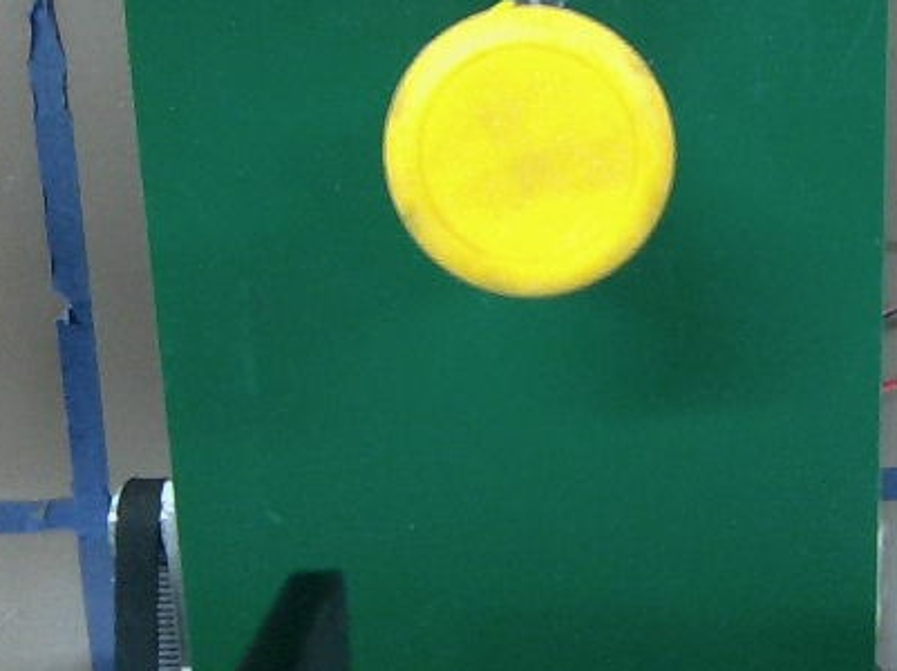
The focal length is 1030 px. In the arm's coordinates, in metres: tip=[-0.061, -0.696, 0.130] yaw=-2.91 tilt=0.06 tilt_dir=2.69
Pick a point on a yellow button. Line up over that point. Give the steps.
Yellow button: at (533, 177)
Spot straight below the gripper: (626, 462)
Error right in the image: about -0.018 m
Error up in the image: about 0.065 m
Image right, in the arm's axes = (cos(yaw), sin(yaw)) = (cos(-2.91), sin(-2.91)) = (-0.973, -0.230)
Image up, in the arm's axes = (-sin(yaw), cos(yaw)) = (0.230, -0.973)
Move = error right * image right + error up * image up = -0.018 * (-0.973, -0.230) + 0.065 * (0.230, -0.973) = (0.032, -0.059) m
Target = tip + move = (-0.061, -0.696) + (0.032, -0.059) = (-0.029, -0.755) m
Distance to move = sqrt(0.032^2 + (-0.059)^2) = 0.067 m
Lined up before moving (within 0.02 m)? 0.067 >= 0.02, so no
